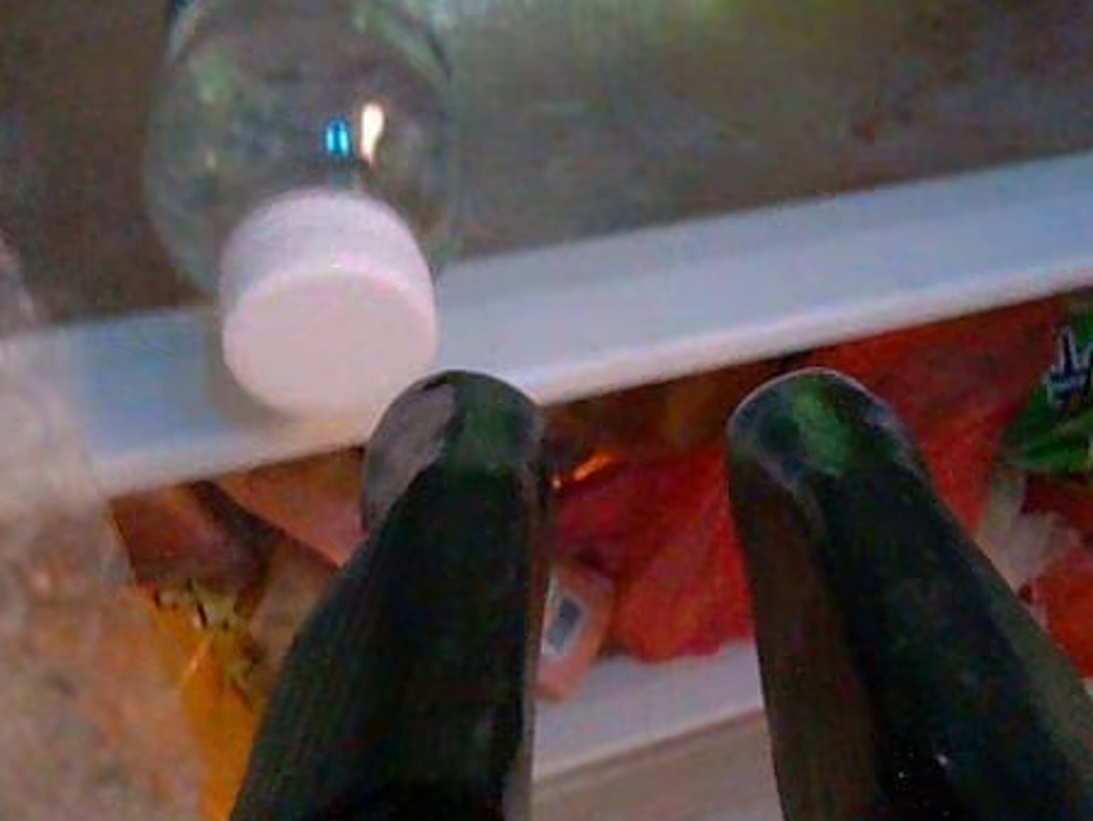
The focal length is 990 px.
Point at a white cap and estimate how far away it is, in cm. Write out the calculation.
Location: (329, 321)
Edge pixels: (327, 190), (327, 411)
Size in the image = 411 - 190 = 221 px
Actual size ≈ 3.7 cm
Depth = focal length × actual size / size in the image = 990 × 3.7 / 221 = 16.6 cm
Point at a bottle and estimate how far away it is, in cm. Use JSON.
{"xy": [302, 146], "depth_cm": 17.5}
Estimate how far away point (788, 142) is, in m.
0.274
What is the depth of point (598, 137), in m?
0.270
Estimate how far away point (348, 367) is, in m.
0.166
